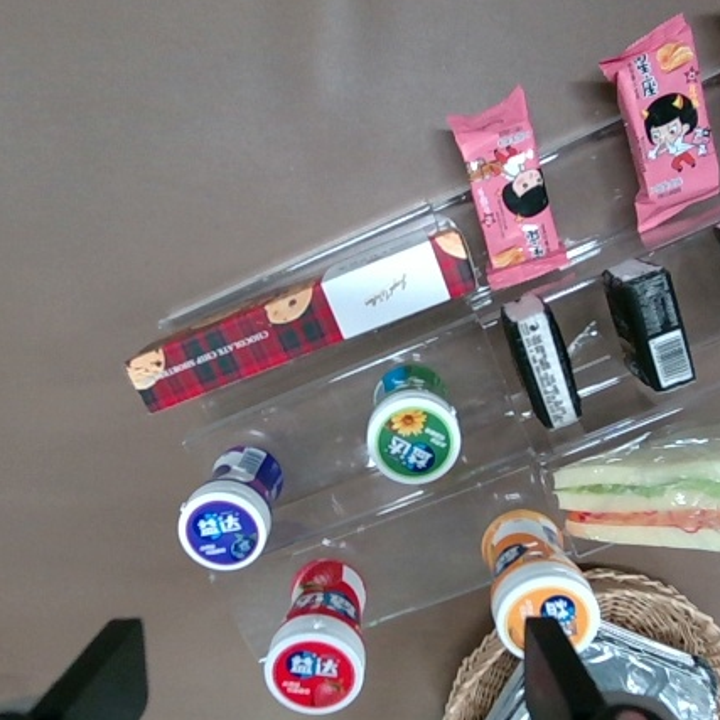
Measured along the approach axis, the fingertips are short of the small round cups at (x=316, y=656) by 18.3 cm.
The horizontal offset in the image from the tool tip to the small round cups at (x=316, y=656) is 2.7 cm left.
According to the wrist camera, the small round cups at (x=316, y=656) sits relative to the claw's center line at 11.0 cm down.
